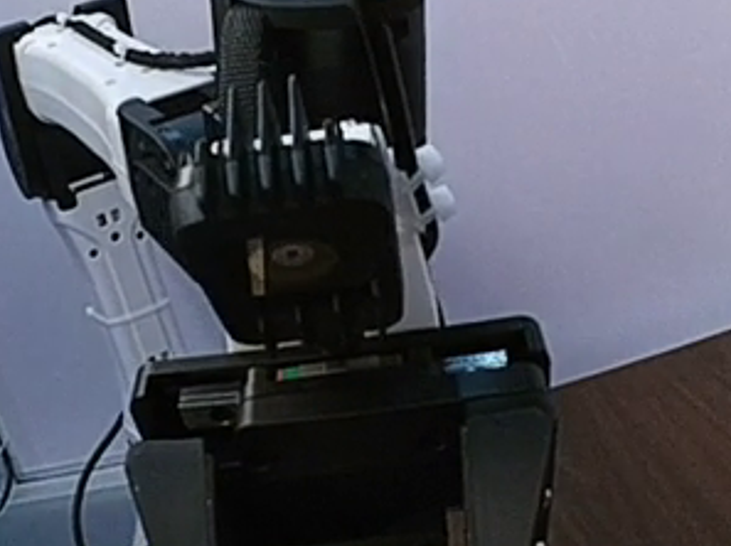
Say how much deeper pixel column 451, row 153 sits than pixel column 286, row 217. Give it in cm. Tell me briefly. Looks like 65.0 centimeters.
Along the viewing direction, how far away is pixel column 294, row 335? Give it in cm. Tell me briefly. Somewhere near 17.7 centimeters.
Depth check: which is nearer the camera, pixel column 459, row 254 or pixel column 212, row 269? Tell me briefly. Going with pixel column 212, row 269.
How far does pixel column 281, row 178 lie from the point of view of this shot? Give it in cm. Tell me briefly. Approximately 13.1 centimeters.
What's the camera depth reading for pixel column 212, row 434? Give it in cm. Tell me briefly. Around 20.1 centimeters.
